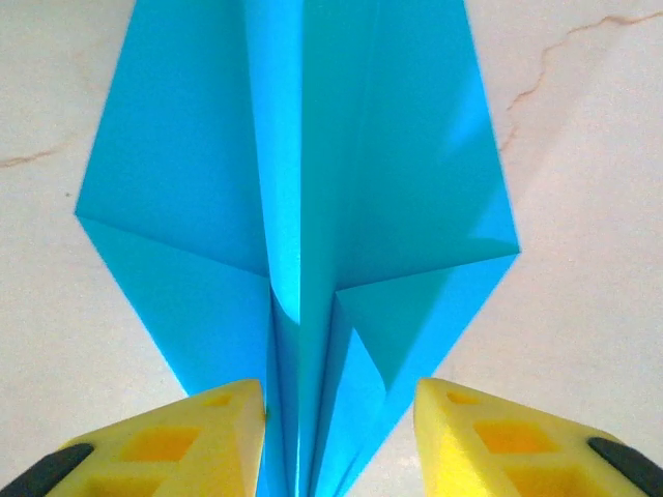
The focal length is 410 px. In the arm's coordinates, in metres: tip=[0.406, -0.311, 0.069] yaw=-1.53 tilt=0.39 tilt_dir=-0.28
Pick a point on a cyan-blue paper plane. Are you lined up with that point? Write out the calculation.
Cyan-blue paper plane: at (293, 207)
Going straight down, the gripper lands at: (327, 362)
Offset right in the picture ≈ -0.009 m
Offset up in the picture ≈ 0.044 m
Picture right, in the arm's axes = (cos(yaw), sin(yaw)) = (cos(-1.53), sin(-1.53)) = (0.041, -0.999)
Picture up, in the arm's axes = (-sin(yaw), cos(yaw)) = (0.999, 0.041)
Move = offset right × picture right + offset up × picture up = -0.009 × (0.041, -0.999) + 0.044 × (0.999, 0.041) = (0.044, 0.011) m
New position = tip + move = (0.406, -0.311) + (0.044, 0.011) = (0.450, -0.300) m
Distance to move = √(0.044² + 0.011²) = 0.045 m
Lined up (within 0.02 m)? 0.045 ≥ 0.02, so no
